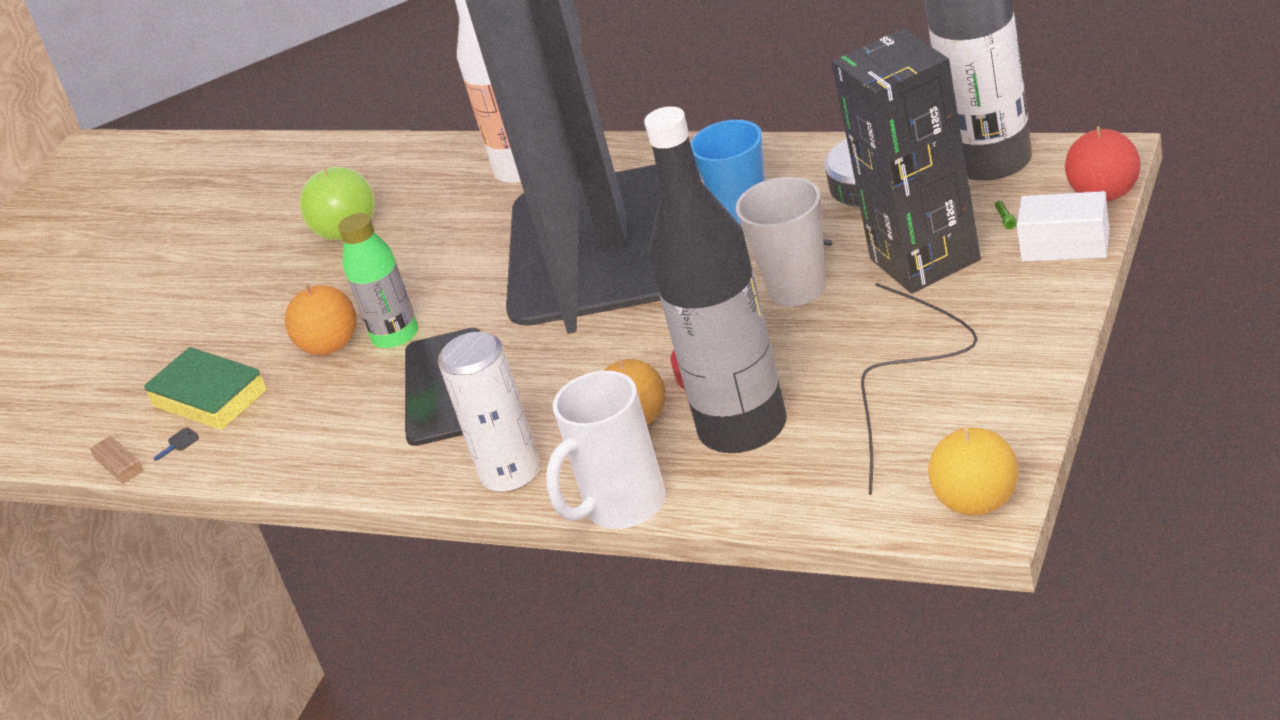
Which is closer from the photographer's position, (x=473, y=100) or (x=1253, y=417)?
(x=473, y=100)

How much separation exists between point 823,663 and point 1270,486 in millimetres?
653

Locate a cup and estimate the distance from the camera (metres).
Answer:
(786, 238), 1.848 metres

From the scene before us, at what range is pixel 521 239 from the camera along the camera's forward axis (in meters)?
2.068

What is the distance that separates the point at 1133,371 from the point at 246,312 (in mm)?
1531

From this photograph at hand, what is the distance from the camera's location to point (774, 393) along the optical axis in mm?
1752

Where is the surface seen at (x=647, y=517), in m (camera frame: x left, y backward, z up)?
(-0.006, -1.722, -0.126)

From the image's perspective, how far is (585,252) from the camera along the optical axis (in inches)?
79.74

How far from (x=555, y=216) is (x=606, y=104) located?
2337 mm

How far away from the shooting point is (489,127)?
2.136 metres

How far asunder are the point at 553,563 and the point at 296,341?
1.183 meters

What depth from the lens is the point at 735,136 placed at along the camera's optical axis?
79.62 inches

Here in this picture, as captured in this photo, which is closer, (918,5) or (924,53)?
(924,53)

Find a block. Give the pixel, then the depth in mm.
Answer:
(1063, 226), 1845 mm

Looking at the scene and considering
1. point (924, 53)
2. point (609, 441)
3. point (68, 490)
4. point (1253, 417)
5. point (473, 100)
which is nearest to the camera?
point (609, 441)

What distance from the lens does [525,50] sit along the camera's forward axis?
70.78 inches

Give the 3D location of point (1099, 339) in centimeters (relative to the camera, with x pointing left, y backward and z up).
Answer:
(-37.9, -178.1, 1.7)

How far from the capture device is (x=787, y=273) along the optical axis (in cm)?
187.6

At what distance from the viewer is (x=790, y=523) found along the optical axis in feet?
5.519
